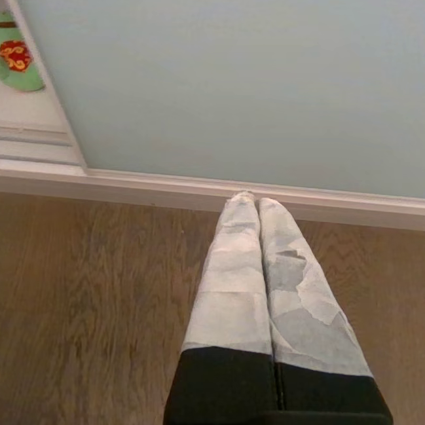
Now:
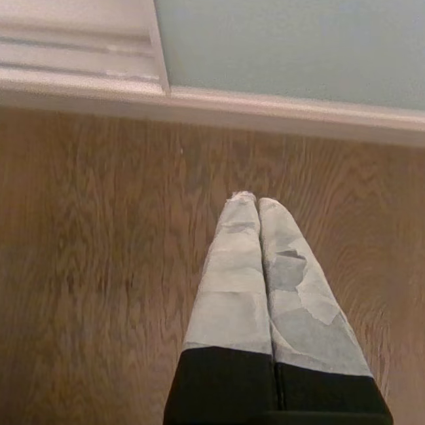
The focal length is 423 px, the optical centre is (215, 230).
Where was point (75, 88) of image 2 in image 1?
[94, 179]
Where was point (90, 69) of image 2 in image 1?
[108, 164]
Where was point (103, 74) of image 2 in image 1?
[119, 167]
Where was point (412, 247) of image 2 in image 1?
[390, 313]
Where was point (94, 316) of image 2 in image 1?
[99, 379]
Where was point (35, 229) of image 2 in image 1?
[50, 298]
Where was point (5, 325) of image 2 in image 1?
[14, 388]
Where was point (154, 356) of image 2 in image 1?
[154, 418]
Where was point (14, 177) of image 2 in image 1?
[34, 253]
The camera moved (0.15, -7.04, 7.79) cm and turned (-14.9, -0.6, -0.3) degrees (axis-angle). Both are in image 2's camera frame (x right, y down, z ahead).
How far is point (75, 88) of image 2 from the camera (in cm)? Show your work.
Same point in image 1: (94, 179)
Lens distortion: small
Corrected for the turn = (94, 179) rotated by (14.9, 0.6, 0.3) degrees = (91, 61)
Shift in y = 61 − 88 = -27 px
Pixels from centre = 61 − 230 = -169 px
Depth = (focal length × move down − pixels from centre × move ahead) / shift = (423 × (-7.04) − (-169) × 7.79) / (-27) = (-2977.92 − (-1316.51)) / (-27) = -1661.41 / (-27) = 61.5 cm
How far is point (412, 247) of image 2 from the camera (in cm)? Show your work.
Same point in image 1: (390, 313)
Lens distortion: small
Corrected for the turn = (390, 313) rotated by (14.9, 0.6, 0.3) degrees = (392, 203)
Shift in y = 203 − 247 = -44 px
Pixels from centre = 203 − 230 = -27 px
Depth = (focal length × move down − pixels from centre × move ahead) / shift = (423 × (-7.04) − (-27) × 7.79) / (-44) = (-2977.92 − (-210.33)) / (-44) = -2767.59 / (-44) = 62.9 cm
